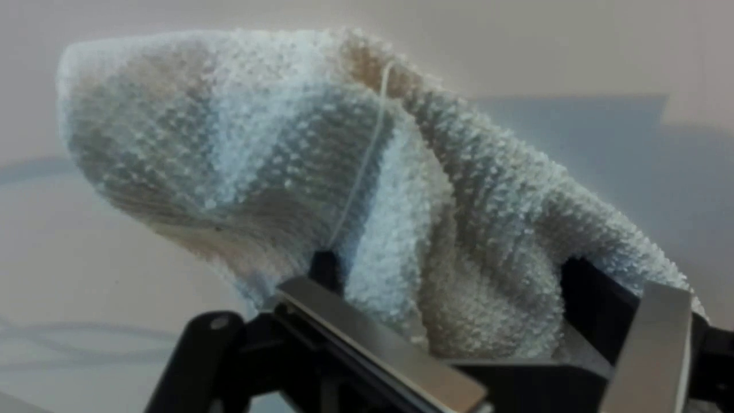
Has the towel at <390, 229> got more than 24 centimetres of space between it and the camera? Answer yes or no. no
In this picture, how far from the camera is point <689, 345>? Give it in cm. 9.7 centimetres
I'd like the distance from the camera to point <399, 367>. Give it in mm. 83 millimetres
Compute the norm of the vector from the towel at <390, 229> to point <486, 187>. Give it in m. 0.030 metres
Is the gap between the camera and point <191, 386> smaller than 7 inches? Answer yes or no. yes
